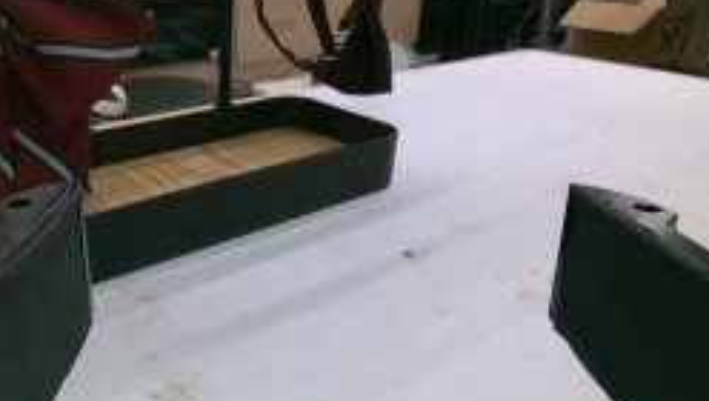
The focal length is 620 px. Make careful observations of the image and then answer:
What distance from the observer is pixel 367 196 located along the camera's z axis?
0.337 meters

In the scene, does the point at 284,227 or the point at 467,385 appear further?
the point at 284,227

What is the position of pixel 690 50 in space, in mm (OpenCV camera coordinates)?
(1150, -524, 2335)

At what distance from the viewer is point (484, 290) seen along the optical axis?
0.260 m

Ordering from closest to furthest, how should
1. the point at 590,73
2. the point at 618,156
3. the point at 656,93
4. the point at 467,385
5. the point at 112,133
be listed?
the point at 467,385 < the point at 112,133 < the point at 618,156 < the point at 656,93 < the point at 590,73

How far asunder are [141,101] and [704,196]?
1089mm

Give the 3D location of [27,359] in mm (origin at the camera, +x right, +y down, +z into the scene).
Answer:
(-41, 20, 72)

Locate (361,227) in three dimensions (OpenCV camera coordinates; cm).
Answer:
(0.2, 1.3, 30.3)

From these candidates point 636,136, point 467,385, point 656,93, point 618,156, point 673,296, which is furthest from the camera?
point 656,93

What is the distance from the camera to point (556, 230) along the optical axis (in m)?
0.316

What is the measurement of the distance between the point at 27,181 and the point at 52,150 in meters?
0.016

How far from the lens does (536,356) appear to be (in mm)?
223

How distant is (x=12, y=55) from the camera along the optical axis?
0.213 meters

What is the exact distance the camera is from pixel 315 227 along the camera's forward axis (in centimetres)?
29.9

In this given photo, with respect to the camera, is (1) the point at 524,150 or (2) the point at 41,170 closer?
(2) the point at 41,170

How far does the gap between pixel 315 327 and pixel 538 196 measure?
178mm

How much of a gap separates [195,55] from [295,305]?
2949 millimetres

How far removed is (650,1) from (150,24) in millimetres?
2325

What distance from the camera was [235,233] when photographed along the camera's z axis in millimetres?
280

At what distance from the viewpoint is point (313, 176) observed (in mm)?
303

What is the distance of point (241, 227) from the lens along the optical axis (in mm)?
281

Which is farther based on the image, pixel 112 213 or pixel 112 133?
pixel 112 133

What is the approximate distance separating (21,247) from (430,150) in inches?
13.98
